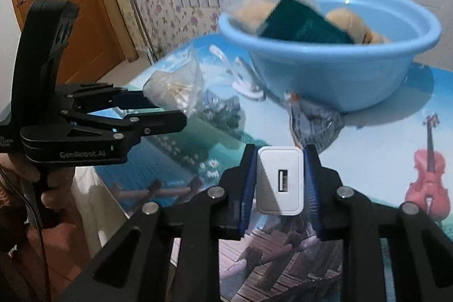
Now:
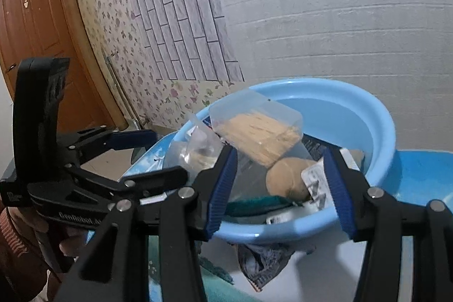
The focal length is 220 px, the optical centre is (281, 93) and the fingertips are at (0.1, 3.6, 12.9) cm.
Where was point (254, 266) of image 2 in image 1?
[309, 127]
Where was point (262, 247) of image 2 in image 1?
[319, 106]
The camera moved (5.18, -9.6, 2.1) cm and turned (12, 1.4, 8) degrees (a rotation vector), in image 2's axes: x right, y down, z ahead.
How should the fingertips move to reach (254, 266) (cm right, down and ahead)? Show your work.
Same point in image 1: (309, 127)
Lens distortion: too large to triangulate
Depth: about 15.7 cm
Right of the camera: about -2.5 cm
Down from the camera: about 16.2 cm
From the fingertips = (right, down, depth) - fingertips = (-2.5, 16.2, 15.7) - (0.1, 3.6, 12.9) = (-2.6, 12.6, 2.8) cm
Between the fingers? no
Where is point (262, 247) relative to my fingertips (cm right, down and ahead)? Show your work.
Same point in image 1: (319, 106)
Lens distortion: too large to triangulate
Depth: about 16.8 cm
Right of the camera: about -1.7 cm
Down from the camera: about 14.4 cm
From the fingertips = (right, down, depth) - fingertips = (-1.7, 14.4, 16.8) - (0.1, 3.6, 12.9) = (-1.8, 10.8, 3.9) cm
Between the fingers? no
